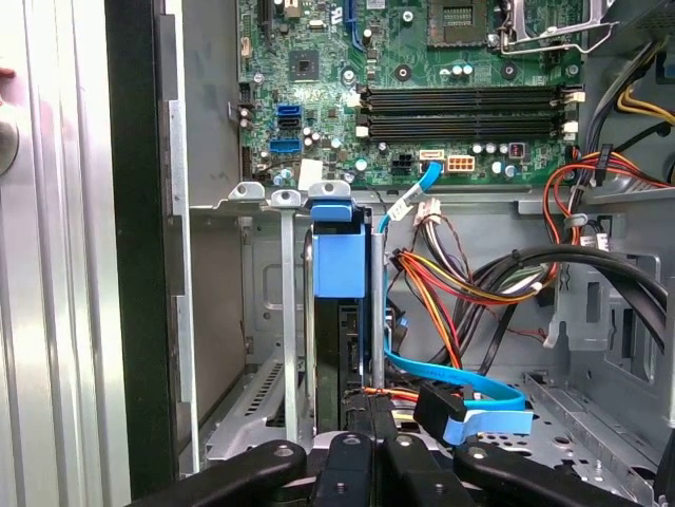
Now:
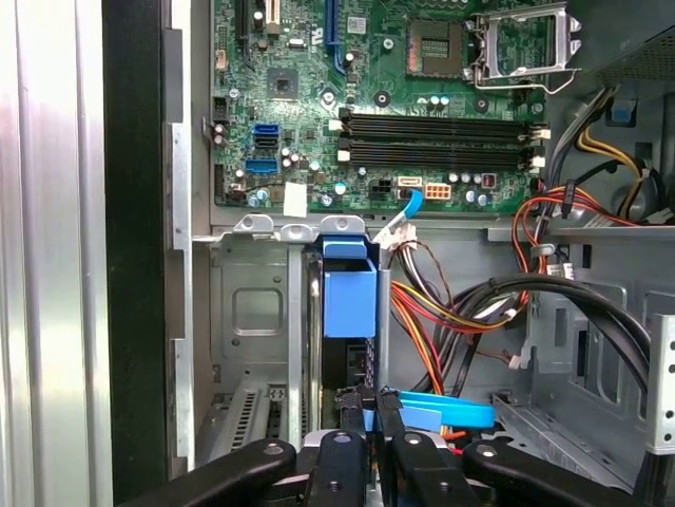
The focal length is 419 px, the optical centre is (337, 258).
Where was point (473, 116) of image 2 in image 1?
[499, 84]
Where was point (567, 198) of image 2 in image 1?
[601, 163]
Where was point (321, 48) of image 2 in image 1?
[340, 27]
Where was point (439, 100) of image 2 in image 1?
[461, 70]
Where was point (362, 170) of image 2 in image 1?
[382, 145]
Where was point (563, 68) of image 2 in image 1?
[598, 23]
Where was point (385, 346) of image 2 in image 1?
[378, 309]
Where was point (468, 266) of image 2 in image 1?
[499, 241]
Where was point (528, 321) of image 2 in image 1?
[556, 295]
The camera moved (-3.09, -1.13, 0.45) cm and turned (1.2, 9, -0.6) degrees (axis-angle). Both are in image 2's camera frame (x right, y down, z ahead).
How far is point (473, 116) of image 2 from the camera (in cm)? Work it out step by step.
Same point in image 1: (499, 84)
Lens distortion: small
With the camera's turn undone = (499, 84) rotated by (-1.2, -9, 0.6) degrees = (428, 103)
Parallax in x = 428 − 473 = -45 px
Pixels from centre = 428 − 337 = 91 px
Depth = (focal length × move right − pixels from centre × move ahead) ÷ parallax = (419 × (-3.09) − 91 × 0.45) ÷ (-45) = (-1294.71 − 40.95) ÷ (-45) = -1335.66 ÷ (-45) = 29.7 cm
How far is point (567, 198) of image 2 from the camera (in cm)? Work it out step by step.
Same point in image 1: (601, 163)
Lens distortion: small
With the camera's turn undone = (601, 163) rotated by (-1.2, -9, 0.6) degrees = (517, 182)
Parallax in x = 517 − 567 = -50 px
Pixels from centre = 517 − 337 = 180 px
Depth = (focal length × move right − pixels from centre × move ahead) ÷ parallax = (419 × (-3.09) − 180 × 0.45) ÷ (-50) = (-1294.71 − 81) ÷ (-50) = -1375.71 ÷ (-50) = 27.5 cm
